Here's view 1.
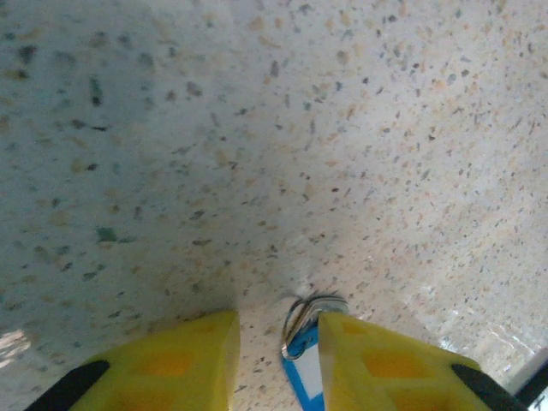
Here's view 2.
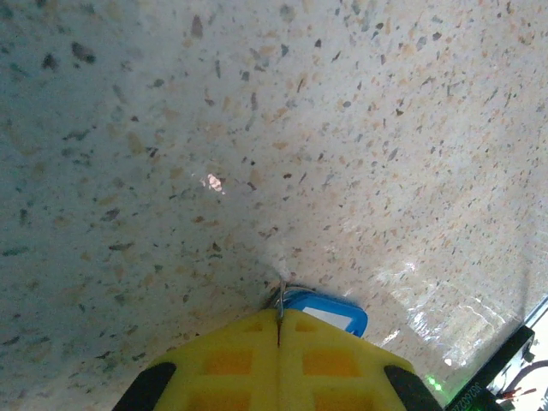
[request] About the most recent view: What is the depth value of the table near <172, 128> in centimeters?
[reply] 6.2
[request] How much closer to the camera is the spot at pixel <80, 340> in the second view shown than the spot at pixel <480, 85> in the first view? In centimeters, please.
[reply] 4.2
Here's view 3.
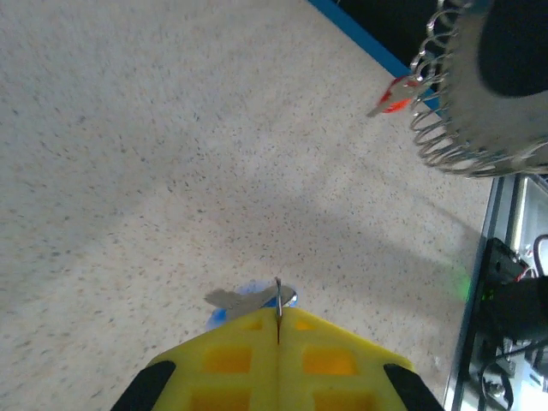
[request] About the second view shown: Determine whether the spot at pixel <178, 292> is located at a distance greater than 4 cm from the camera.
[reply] Yes.
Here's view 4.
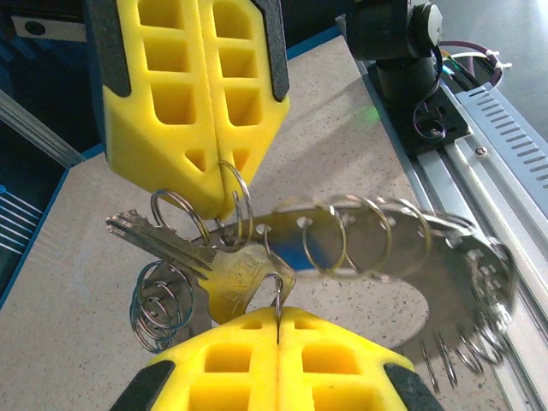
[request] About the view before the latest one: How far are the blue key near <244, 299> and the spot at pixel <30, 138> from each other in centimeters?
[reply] 21.4
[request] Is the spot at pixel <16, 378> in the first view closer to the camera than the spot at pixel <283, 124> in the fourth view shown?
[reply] Yes.
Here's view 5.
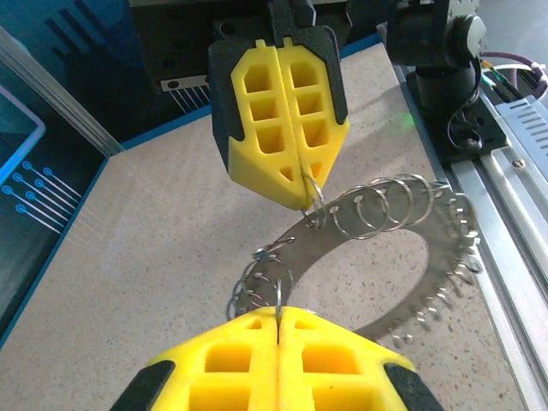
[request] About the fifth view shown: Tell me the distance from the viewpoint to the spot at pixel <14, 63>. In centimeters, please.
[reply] 72.1
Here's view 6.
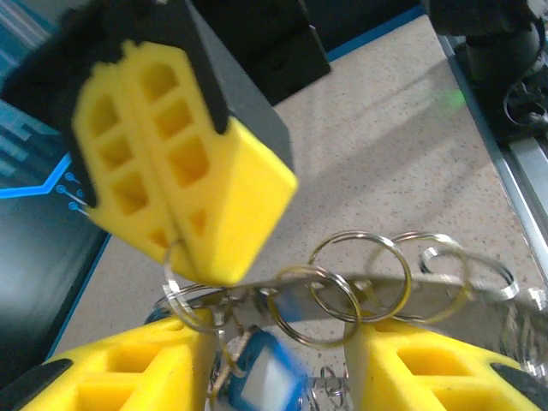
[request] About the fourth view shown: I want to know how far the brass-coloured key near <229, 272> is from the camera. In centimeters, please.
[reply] 9.0
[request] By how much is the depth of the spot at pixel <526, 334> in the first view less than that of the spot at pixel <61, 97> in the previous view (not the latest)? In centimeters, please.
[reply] 56.2
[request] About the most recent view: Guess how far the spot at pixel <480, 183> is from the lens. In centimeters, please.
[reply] 32.5
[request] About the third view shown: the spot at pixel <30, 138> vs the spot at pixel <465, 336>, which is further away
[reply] spot at pixel <465, 336>
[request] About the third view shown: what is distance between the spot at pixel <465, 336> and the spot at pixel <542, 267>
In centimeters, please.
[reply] 20.1
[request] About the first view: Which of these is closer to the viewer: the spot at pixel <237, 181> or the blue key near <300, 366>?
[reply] spot at pixel <237, 181>
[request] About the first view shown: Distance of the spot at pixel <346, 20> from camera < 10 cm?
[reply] Yes.
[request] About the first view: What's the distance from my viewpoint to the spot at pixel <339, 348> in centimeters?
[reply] 6.8
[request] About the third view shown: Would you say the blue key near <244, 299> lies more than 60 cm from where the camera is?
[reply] No.
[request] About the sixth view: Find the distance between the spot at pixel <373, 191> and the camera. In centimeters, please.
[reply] 39.5
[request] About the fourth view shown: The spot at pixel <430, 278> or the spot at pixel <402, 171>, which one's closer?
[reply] spot at pixel <430, 278>
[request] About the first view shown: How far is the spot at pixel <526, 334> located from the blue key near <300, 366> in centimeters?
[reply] 20.4
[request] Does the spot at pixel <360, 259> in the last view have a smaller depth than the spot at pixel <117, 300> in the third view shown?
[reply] No.
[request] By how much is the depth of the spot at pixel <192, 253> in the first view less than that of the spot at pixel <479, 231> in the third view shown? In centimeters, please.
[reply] 36.0
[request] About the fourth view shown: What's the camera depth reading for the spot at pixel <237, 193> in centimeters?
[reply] 9.0
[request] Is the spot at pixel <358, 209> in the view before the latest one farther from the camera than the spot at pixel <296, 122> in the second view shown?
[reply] Yes.
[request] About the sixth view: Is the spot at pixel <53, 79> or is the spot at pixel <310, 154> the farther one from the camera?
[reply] spot at pixel <310, 154>
